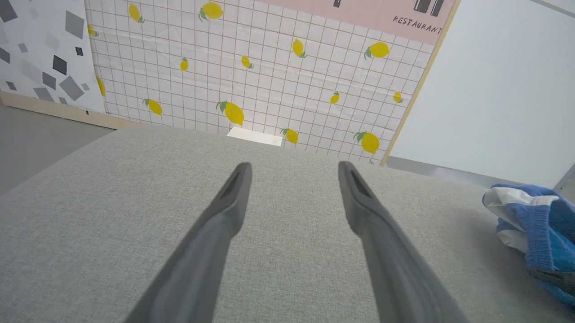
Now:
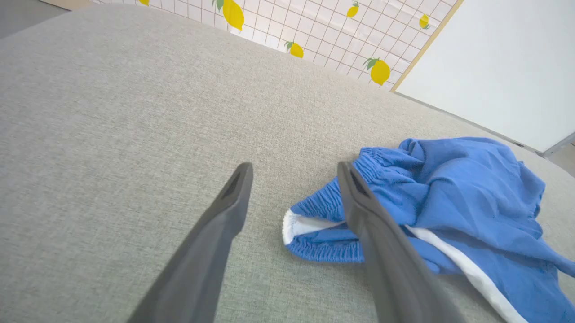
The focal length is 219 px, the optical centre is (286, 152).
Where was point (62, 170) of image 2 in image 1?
[97, 295]
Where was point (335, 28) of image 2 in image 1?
[322, 113]
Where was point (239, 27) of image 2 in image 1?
[240, 122]
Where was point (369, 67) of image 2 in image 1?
[359, 139]
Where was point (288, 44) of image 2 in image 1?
[284, 130]
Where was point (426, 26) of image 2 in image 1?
[400, 100]
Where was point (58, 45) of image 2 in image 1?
[92, 172]
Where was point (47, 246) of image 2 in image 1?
out of view
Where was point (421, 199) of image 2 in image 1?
hidden
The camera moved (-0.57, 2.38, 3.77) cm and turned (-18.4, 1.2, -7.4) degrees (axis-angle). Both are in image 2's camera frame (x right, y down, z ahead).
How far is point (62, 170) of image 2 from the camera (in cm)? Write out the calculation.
Same point in image 1: (97, 295)
Lens distortion: too large to triangulate
Estimated depth: about 14.7 cm
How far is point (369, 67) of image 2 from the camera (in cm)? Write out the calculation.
Same point in image 1: (359, 139)
Lens distortion: small
Without the rotation = (359, 139) rotated by (18.4, -1.2, 7.4) degrees = (364, 75)
Parallax in y = 75 - 67 = 8 px, too small to triangulate
Estimated depth: about 84.6 cm
